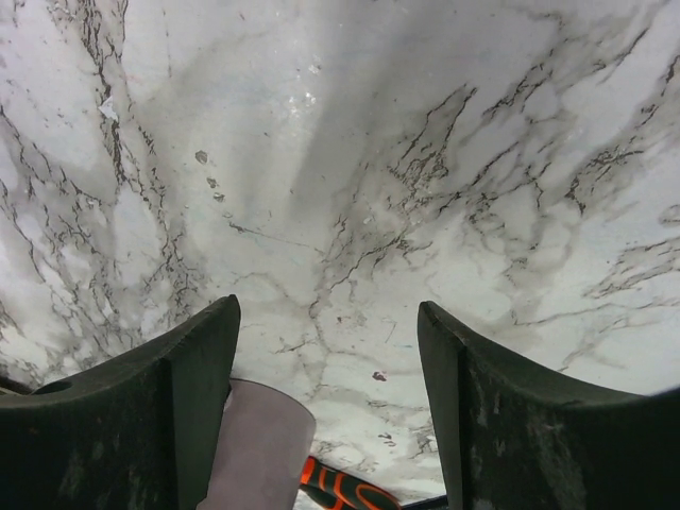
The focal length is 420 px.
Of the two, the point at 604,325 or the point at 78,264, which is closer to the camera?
the point at 604,325

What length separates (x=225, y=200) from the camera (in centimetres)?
17.5

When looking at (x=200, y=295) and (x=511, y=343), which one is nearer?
(x=511, y=343)

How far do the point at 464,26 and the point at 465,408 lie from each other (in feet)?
0.323

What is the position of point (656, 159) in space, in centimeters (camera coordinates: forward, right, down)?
(12.5, 9.5, -3.0)

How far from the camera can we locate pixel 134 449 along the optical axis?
2.99 inches

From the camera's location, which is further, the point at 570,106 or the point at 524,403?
the point at 570,106

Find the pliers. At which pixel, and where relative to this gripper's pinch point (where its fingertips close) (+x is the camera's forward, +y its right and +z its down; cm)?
(340, 495), offset (20.8, 0.3, 18.6)

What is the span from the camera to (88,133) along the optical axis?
0.166 meters

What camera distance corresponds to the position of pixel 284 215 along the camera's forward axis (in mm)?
173

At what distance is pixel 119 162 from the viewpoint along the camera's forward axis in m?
0.173

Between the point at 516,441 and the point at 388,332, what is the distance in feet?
0.487

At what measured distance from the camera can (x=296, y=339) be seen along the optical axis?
0.771 feet

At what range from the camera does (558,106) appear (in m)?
0.121

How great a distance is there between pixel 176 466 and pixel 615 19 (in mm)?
152

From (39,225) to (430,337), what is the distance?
0.210 m

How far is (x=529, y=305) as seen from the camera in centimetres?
17.8

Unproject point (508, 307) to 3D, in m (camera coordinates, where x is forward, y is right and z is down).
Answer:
(0.182, 0.072, 0.022)
